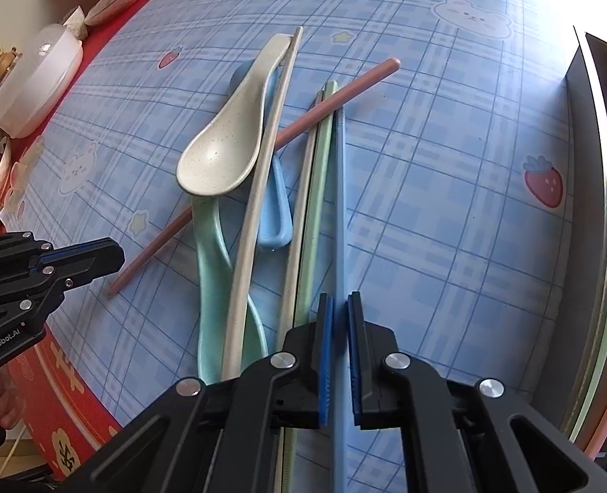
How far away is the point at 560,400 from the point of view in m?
0.069

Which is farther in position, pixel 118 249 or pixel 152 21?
pixel 152 21

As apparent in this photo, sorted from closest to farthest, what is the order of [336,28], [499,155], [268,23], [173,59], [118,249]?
1. [499,155]
2. [118,249]
3. [336,28]
4. [268,23]
5. [173,59]

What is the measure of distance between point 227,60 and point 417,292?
22.0 cm

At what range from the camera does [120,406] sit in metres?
0.153

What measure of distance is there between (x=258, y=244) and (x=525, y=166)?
14.0cm

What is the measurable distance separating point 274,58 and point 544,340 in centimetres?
21.3

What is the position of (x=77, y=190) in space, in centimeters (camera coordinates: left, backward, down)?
(21.1, -22.3, -4.6)

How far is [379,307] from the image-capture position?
0.424ft

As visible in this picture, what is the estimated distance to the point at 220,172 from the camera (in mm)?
136

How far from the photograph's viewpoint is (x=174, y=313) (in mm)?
157

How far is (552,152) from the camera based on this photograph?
12.1 centimetres

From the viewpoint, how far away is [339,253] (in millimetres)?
138

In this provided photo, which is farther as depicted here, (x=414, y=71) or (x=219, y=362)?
(x=414, y=71)

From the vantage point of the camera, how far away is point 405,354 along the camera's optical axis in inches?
3.22

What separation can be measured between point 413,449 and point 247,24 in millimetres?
305

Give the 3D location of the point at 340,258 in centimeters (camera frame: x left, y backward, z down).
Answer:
(-1.6, -13.7, 0.6)

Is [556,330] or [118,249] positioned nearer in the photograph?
[556,330]

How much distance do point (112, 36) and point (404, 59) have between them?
47.5 cm

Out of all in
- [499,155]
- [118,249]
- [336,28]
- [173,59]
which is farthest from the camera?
[173,59]

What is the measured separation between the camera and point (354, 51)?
0.176 m

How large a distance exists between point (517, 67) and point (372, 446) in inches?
9.34

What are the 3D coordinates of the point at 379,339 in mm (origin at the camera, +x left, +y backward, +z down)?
(-24, -95, 31)
